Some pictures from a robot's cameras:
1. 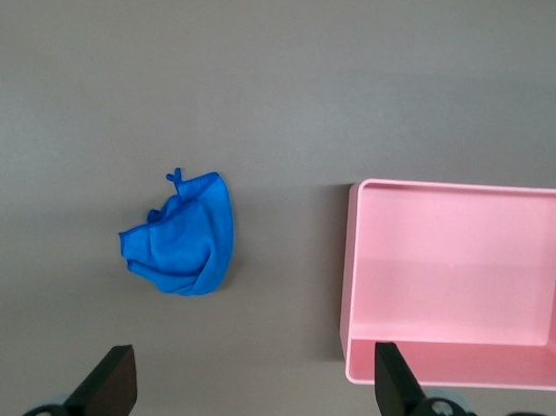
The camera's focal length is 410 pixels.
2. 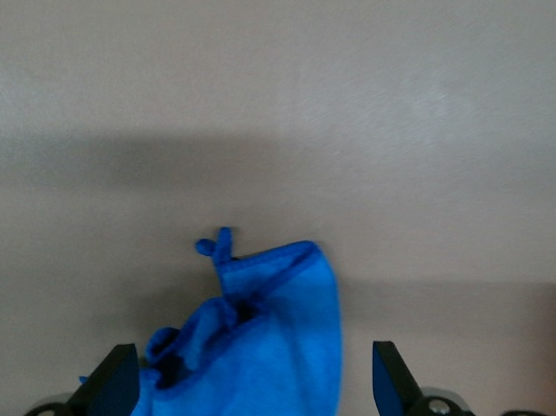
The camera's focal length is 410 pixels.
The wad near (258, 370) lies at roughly 213 mm from the camera.
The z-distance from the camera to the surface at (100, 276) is 241 mm.
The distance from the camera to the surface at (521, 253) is 234 mm.
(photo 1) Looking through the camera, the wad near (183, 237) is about 520 mm away.
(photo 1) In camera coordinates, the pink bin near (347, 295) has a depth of 519 mm.
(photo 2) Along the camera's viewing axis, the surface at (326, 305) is 237 mm out.
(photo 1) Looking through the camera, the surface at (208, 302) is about 573 mm away.
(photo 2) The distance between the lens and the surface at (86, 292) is 243 mm.
